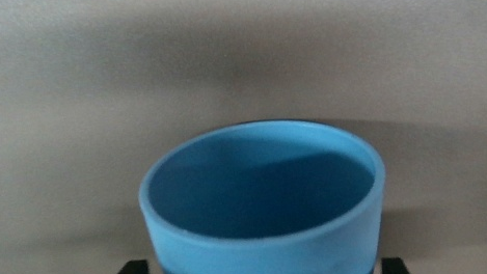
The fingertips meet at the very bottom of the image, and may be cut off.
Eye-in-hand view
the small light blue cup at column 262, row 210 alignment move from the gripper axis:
left: 0.3 cm, up: 2.1 cm
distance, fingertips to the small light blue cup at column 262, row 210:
2.5 cm
